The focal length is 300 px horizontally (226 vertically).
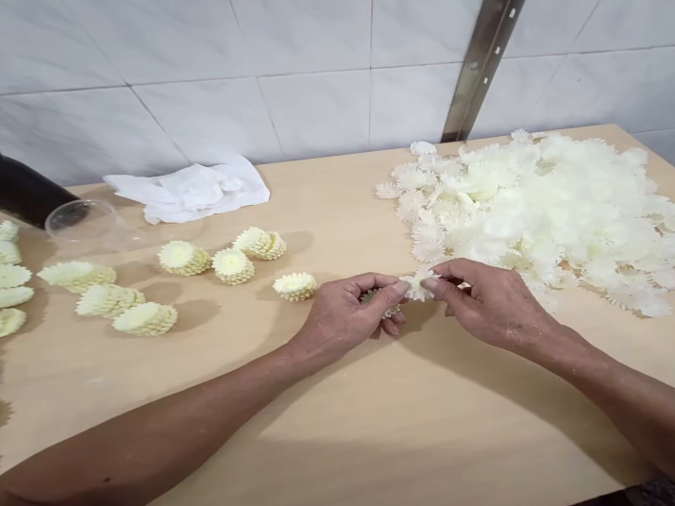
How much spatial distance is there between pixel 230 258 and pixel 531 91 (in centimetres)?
57.3

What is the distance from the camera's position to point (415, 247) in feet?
1.27

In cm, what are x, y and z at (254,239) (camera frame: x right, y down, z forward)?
(-9.5, -2.1, 35.9)

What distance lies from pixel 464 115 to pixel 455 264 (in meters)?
0.39

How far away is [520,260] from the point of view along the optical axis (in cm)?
35.1

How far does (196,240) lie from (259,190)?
129mm

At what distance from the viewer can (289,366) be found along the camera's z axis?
256mm

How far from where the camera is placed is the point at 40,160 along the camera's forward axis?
46.8cm

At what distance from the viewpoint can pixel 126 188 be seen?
43.9 cm

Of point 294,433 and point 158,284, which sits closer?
point 294,433

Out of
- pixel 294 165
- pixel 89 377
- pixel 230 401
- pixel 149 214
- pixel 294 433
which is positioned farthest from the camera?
pixel 294 165

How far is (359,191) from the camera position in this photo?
45.6cm

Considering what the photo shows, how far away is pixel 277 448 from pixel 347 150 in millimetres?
543

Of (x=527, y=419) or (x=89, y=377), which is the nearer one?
(x=527, y=419)

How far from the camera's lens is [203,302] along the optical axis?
369 millimetres

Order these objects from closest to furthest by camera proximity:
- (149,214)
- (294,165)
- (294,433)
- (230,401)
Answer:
(230,401) → (294,433) → (149,214) → (294,165)

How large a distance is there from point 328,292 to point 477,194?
0.28m

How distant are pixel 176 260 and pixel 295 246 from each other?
0.445 feet

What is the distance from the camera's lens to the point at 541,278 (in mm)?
335

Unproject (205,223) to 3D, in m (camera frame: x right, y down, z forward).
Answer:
(-0.184, -0.055, 0.442)

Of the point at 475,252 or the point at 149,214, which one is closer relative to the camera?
the point at 475,252

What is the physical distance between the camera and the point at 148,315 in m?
0.32

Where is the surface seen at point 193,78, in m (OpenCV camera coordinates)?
(-0.172, -0.280, 0.388)
